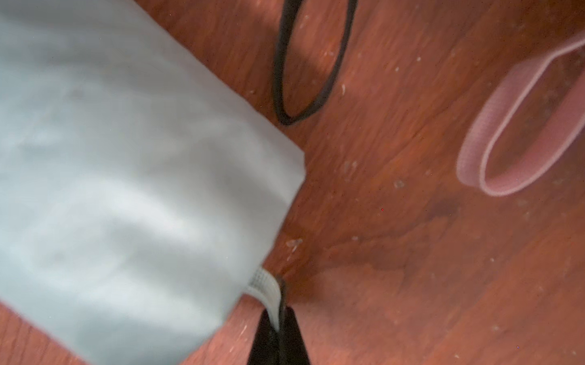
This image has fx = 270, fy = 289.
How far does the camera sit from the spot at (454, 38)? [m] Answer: 0.078 m
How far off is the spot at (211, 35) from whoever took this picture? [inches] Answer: 3.0 in
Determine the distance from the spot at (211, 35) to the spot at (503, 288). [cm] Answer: 12.9 cm
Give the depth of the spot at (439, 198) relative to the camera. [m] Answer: 0.093 m
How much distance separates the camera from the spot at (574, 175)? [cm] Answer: 9.1 cm
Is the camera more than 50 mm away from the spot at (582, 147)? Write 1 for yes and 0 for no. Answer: 1
